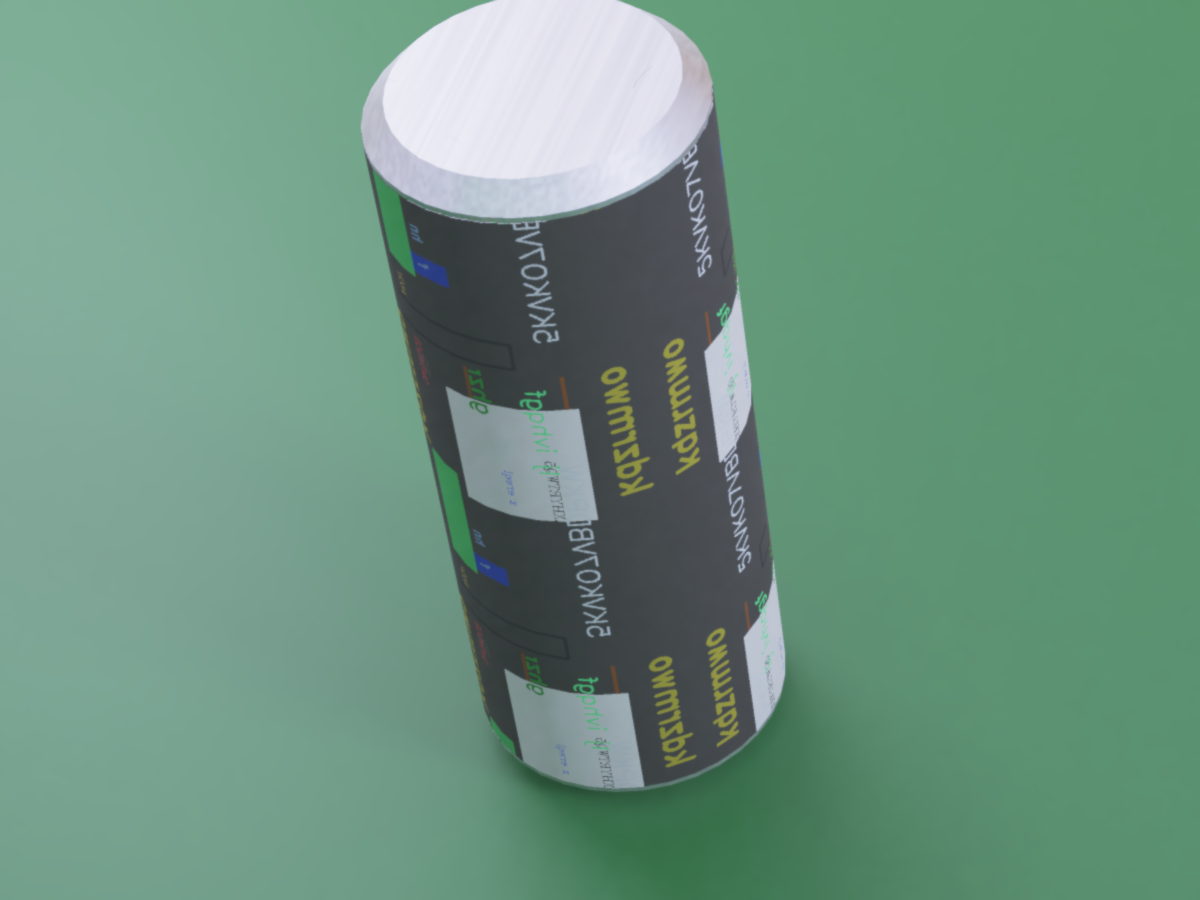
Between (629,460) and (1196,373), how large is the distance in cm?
15.7

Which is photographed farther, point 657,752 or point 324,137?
point 324,137

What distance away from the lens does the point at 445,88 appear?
522 millimetres

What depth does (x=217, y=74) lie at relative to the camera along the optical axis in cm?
75.9

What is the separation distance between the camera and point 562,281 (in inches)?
20.18

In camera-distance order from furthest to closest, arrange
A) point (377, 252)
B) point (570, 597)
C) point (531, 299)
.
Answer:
1. point (377, 252)
2. point (570, 597)
3. point (531, 299)

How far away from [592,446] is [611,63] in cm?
5.9

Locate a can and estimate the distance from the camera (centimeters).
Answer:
[583,383], 52.7 centimeters

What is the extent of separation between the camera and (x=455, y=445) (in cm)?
54.6

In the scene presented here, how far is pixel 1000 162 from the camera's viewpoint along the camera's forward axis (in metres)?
0.705

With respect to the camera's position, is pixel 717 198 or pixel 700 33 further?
pixel 700 33

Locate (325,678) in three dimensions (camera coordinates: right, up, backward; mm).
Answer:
(-49, -41, -623)

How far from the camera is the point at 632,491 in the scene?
54.3 cm

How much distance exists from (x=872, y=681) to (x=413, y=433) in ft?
0.366

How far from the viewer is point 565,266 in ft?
1.676

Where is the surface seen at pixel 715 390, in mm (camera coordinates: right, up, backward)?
(18, 9, -543)

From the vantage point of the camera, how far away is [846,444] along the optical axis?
651 millimetres

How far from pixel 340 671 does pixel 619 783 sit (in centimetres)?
6.3
